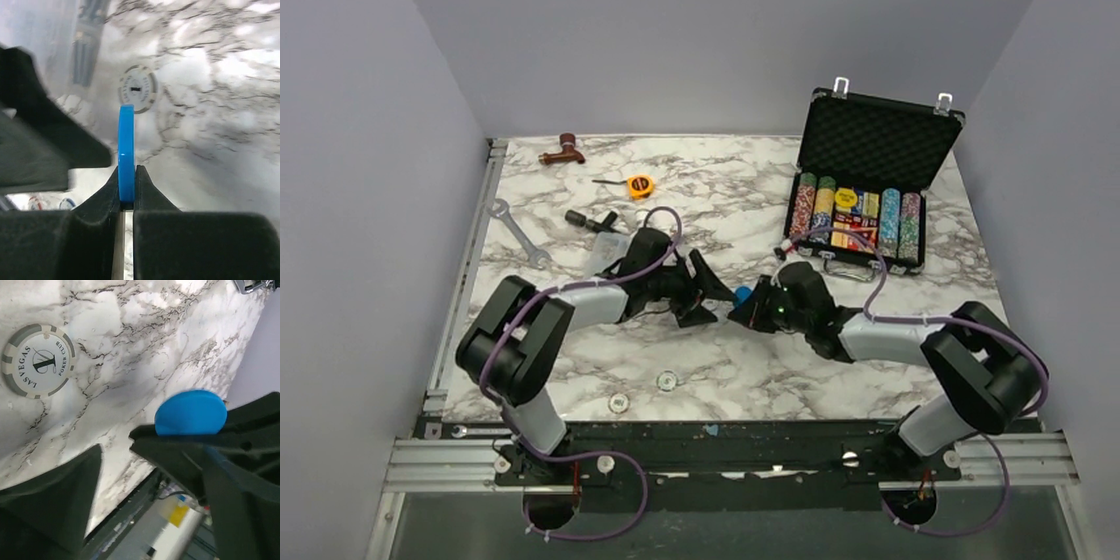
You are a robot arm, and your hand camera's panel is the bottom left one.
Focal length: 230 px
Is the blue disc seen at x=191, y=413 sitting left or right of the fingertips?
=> right
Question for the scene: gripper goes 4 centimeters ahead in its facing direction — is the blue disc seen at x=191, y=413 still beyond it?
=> no
